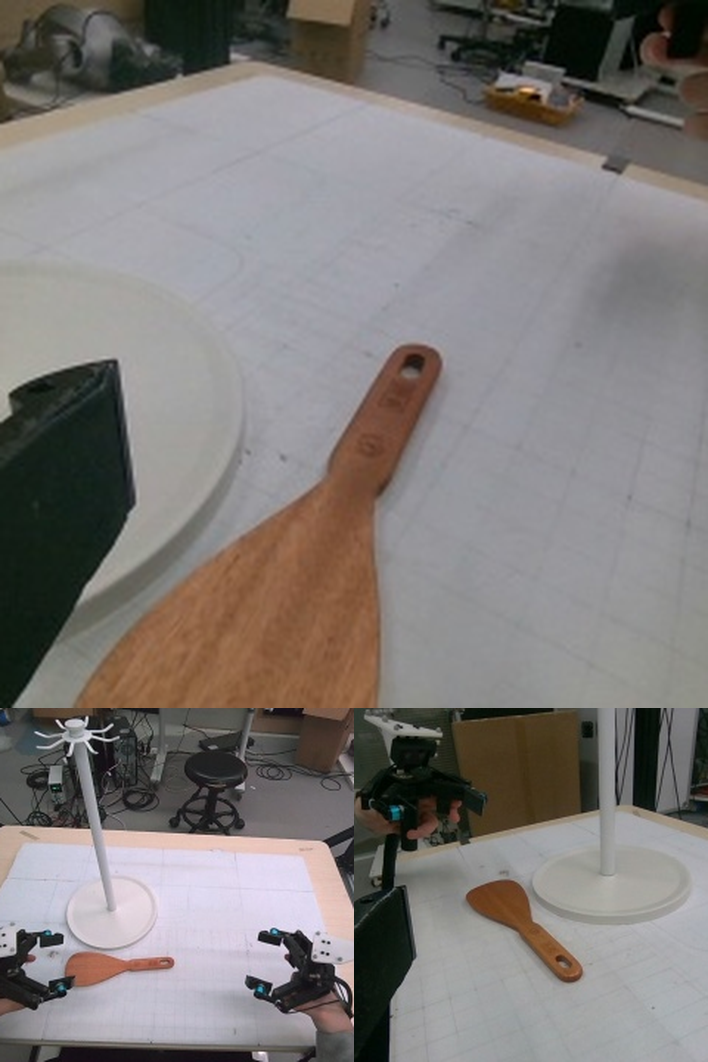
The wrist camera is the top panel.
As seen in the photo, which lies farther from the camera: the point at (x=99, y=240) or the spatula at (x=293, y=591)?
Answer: point at (x=99, y=240)
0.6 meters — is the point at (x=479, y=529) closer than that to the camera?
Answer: yep
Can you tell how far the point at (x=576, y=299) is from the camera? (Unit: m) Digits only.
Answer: 0.38
